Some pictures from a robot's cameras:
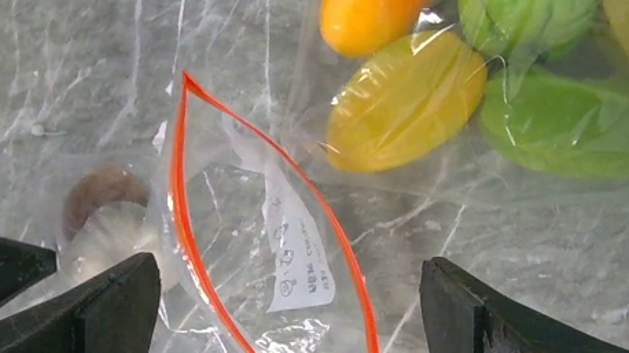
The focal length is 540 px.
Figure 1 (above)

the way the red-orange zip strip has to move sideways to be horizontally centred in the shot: right.
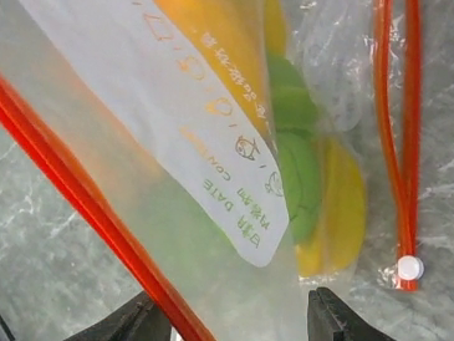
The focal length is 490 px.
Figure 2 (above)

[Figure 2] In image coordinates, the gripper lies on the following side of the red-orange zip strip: left.
